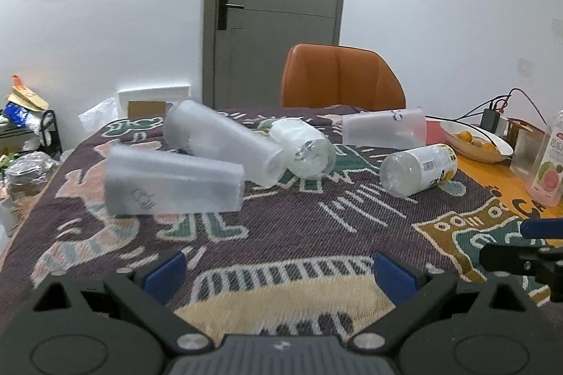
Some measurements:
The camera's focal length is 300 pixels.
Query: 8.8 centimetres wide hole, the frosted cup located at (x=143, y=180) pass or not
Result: yes
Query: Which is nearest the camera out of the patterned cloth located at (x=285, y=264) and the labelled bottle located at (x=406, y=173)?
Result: The patterned cloth is closest.
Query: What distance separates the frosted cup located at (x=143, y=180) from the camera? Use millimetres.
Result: The frosted cup located at (x=143, y=180) sits about 281 millimetres away.
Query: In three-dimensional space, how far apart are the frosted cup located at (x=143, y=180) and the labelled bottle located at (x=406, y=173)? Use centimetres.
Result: Roughly 30.9 centimetres in a straight line.
